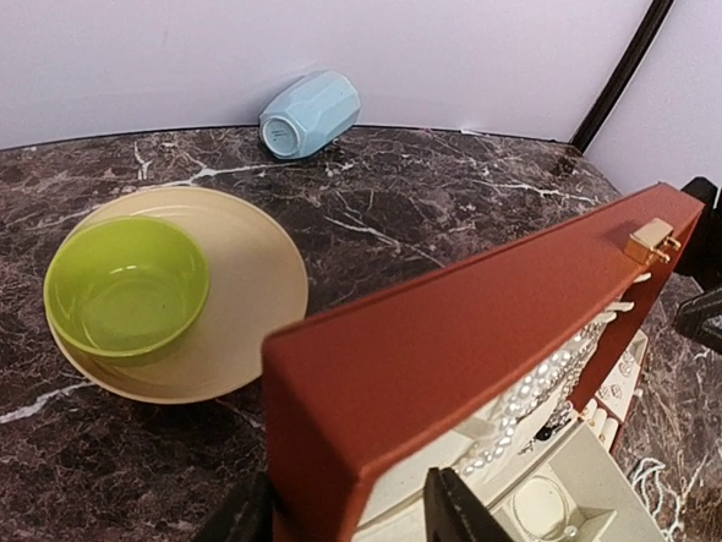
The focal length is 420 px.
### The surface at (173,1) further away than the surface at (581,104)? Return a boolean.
False

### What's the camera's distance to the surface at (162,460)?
8.8 inches

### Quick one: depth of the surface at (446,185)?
20.4 inches

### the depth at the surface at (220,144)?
17.4 inches

